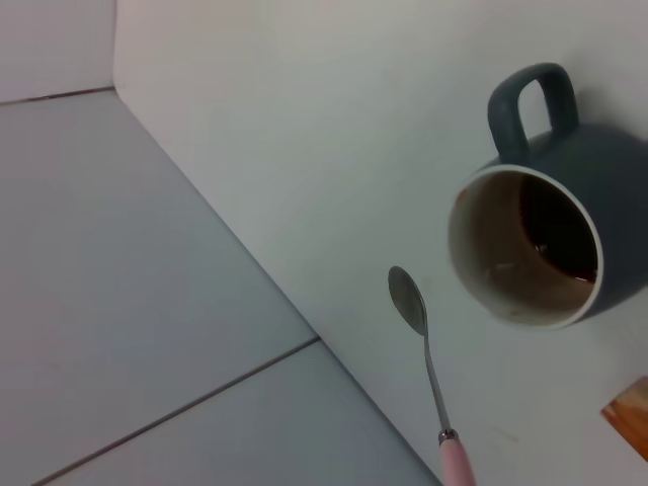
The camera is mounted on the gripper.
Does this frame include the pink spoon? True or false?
True.

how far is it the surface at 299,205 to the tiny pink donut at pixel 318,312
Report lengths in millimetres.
There isn't a tiny pink donut in this view.

